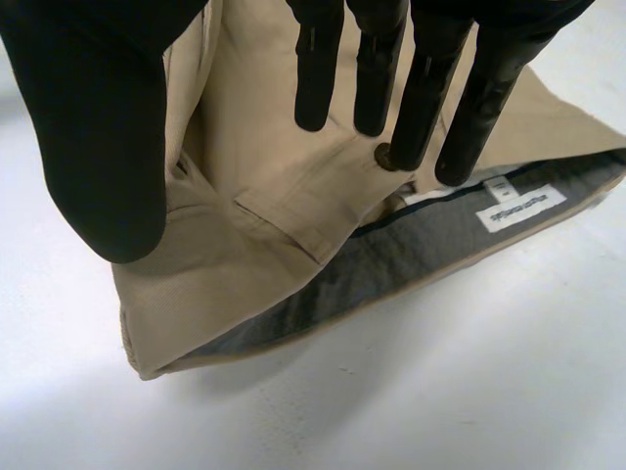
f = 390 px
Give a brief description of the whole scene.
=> A tan garment with a dark inner lining lies on a white surface. Black gripper fingers reach over it from the top of the view, and a white label with dark text is visible on the lining.
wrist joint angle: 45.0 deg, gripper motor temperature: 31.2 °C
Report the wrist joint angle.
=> 45.0 deg
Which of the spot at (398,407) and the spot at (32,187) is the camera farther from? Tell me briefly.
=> I think the spot at (32,187).
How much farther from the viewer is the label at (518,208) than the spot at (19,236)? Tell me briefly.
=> About 2.3 inches.
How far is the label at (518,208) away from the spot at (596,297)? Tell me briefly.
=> Looks like 2.8 inches.
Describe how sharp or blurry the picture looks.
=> Somewhat soft and slightly blurry
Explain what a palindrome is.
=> A palindrome is a word or phrase that reads the same forwards and backwards.
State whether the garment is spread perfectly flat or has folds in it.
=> It has folds in it
